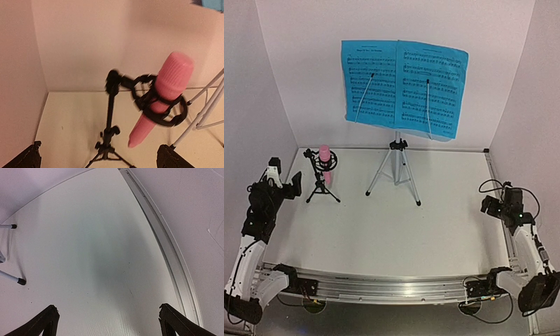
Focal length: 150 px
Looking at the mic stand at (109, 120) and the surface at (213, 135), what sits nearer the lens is the mic stand at (109, 120).
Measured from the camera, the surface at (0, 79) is 10 inches away.
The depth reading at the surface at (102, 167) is 16 inches.
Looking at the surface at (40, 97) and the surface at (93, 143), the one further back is the surface at (40, 97).
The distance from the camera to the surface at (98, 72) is 24 inches.
